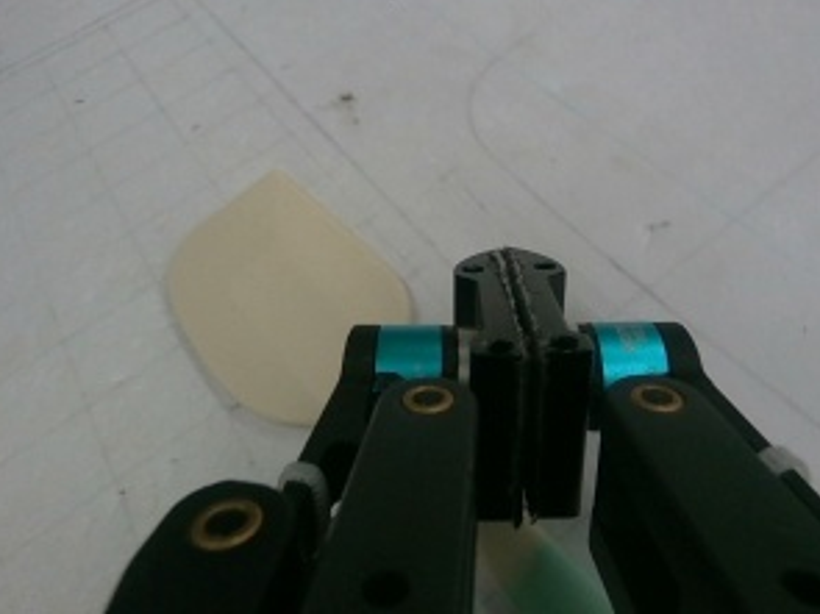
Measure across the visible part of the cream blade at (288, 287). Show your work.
True size ≈ 4.1 cm
Endpoints: (210, 371), (345, 228)
Size in the image = sqrt((345 - 210)^2 + (371 - 228)^2) = 197 px
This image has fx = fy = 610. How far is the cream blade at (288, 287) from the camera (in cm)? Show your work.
Distance from the camera = focal length * true size / size in the image = 610 * 4.1 / 197 = 12.7 cm
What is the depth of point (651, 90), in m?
0.14
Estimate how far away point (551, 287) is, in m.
0.09
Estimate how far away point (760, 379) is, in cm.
10.2
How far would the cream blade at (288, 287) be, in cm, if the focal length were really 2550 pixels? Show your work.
Distance from the camera = focal length * true size / size in the image = 2550 * 4.1 / 197 = 53.1 cm
